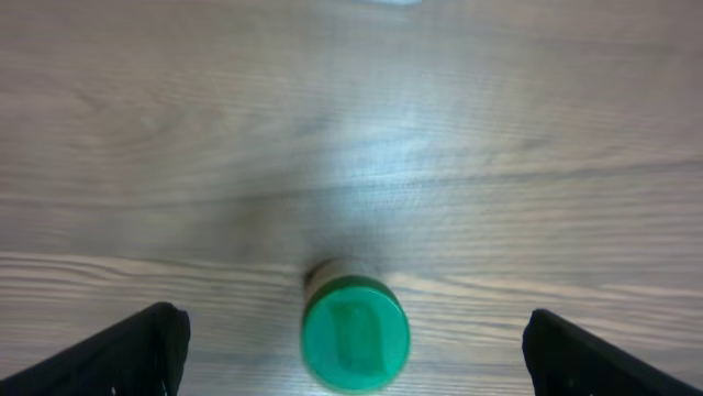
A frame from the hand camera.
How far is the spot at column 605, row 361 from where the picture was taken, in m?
about 0.067 m
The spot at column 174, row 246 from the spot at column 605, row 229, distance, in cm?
about 36.6 cm
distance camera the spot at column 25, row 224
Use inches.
about 10.6 in
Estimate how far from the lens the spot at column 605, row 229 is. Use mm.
about 312 mm
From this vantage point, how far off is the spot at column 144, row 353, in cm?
about 8.0 cm
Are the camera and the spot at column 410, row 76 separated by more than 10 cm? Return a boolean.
true
